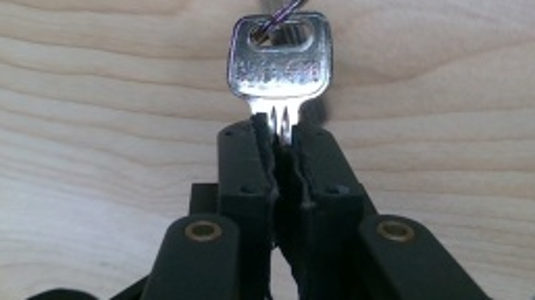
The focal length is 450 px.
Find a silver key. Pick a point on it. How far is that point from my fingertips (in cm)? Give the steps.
Where the fingertips would meet: pixel (270, 161), depth ≈ 11.2 cm
Silver key: pixel (279, 76), depth ≈ 10.6 cm
Ahead = object depth - fingertip depth = 10.6 - 11.2 = -0.6 cm
Right of the fingertips ≈ 0.2 cm
Down from the fingertips ≈ -2.0 cm
Straight-line distance = √(ahead² + right² + down²) = √((-0.6)² + 0.2² + (-2.0)²) = 2.1 cm
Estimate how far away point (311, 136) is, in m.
0.107
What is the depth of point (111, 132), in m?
0.160
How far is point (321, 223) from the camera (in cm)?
7.8
